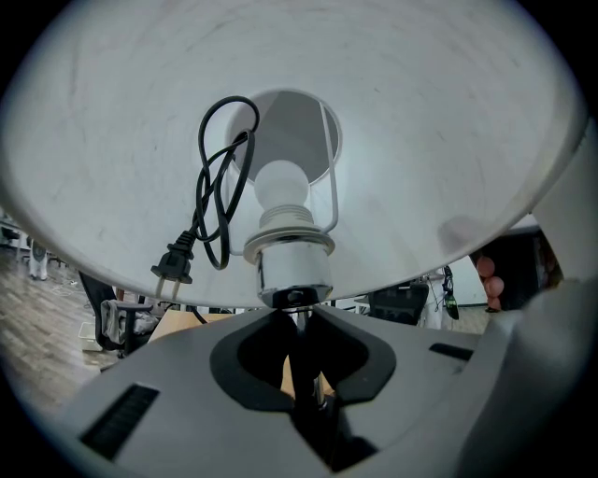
please estimate depth for the spot at (405, 319)
Around 95.9 cm
Is the spot at (412, 319) at less than 50 cm from the camera?
No
Where along the depth axis is the spot at (405, 321), counting from the camera?
Around 95.6 cm
From the spot at (405, 319), how far is the spot at (412, 319)?
Around 6.8 cm
